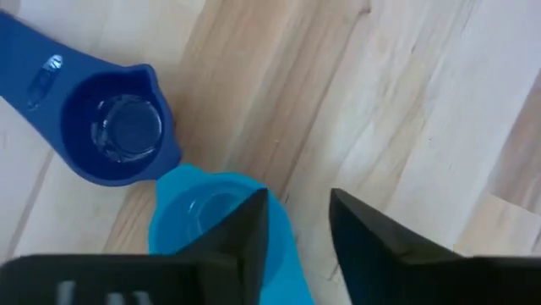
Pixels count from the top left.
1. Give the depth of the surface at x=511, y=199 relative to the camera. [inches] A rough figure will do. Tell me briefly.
Its depth is about 6 in.
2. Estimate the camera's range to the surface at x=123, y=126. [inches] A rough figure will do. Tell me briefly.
Looks like 5 in.
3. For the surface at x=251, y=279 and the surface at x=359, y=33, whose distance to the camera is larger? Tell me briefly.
Probably the surface at x=359, y=33.
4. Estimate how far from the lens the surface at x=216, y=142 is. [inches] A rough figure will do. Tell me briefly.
Depth: 6 in.
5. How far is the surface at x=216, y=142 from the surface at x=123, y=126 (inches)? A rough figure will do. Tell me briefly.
Straight line: 2 in.
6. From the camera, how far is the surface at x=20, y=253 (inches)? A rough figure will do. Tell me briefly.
Maybe 6 in.
